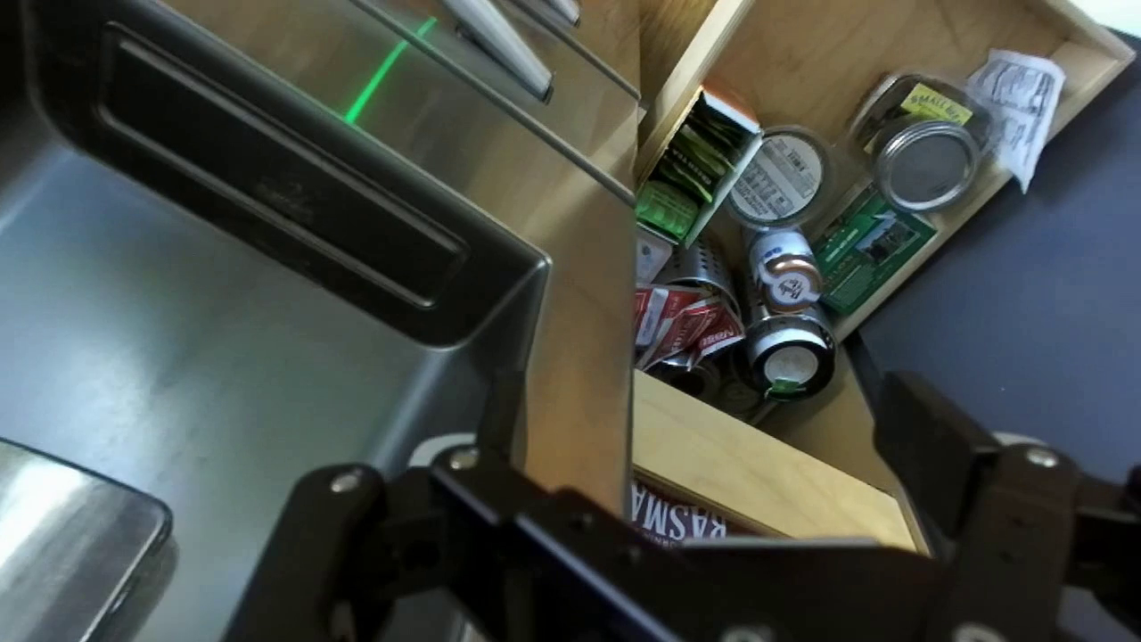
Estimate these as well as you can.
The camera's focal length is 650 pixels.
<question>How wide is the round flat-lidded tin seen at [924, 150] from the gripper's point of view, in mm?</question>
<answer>It measures about 91 mm.</answer>
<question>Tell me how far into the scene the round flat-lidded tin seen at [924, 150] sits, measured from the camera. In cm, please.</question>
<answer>60.3 cm.</answer>
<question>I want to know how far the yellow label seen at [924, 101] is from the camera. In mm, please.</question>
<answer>Depth: 635 mm.</answer>
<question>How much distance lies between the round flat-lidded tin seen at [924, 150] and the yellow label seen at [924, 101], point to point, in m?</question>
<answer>Around 0.067 m, point to point.</answer>
